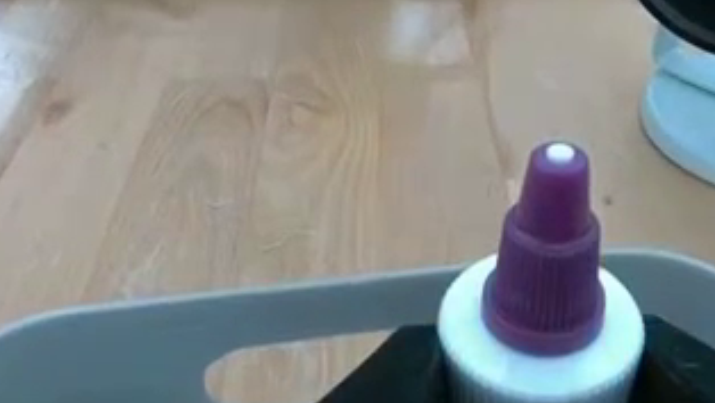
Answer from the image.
(1) Check whether the distance from the camera to pixel <593, 224> exceeds 200 mm.
Solution: Nope.
(2) Depth estimate for pixel <140, 133>, please. (in mm)
Solution: I'd estimate 315 mm.
(3) Checking: how far is the small food coloring bottle at <545, 317> from my camera right now (mm)?
Solution: I'd estimate 86 mm.
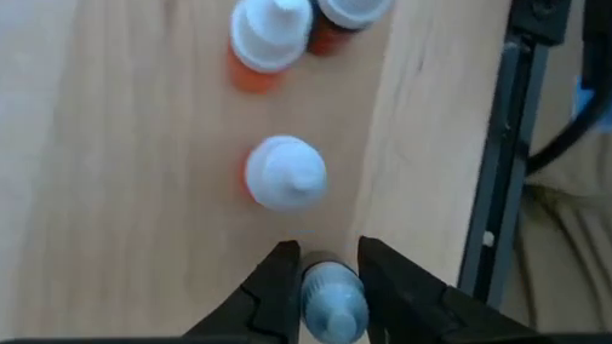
(4) Check whether the distance from the camera to pixel <456, 141> exceeds 70 mm.
Solution: Yep.
(5) Depth estimate for the pale-capped food coloring bottle at <333, 305>, please. (in mm)
Solution: I'd estimate 78 mm.
(6) Checking: how far is pixel <10, 121> from my camera right now (mm)?
Solution: I'd estimate 100 mm.
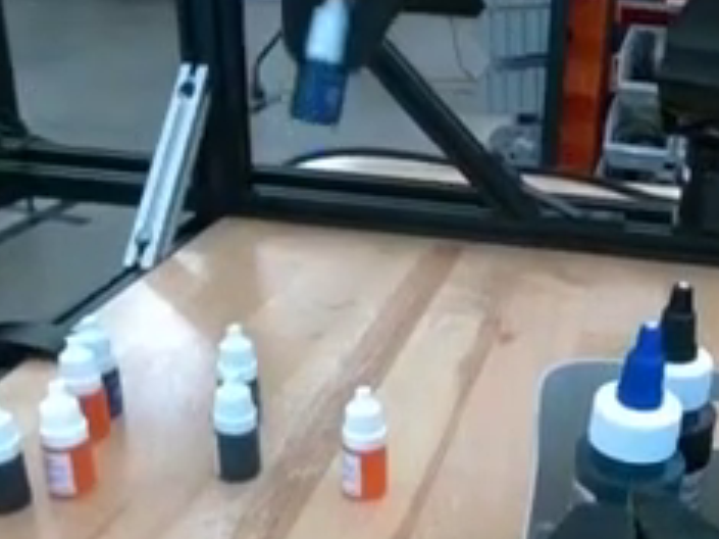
(7) Check whether the distance from the camera to pixel <243, 163> exceeds 1900 mm.
Solution: Nope.
(8) Depth estimate for pixel <252, 78>, please. (in mm)
Solution: I'd estimate 739 mm.
(9) Checking: how far is pixel <38, 356> from my camera right now (mm)?
Solution: I'd estimate 546 mm.
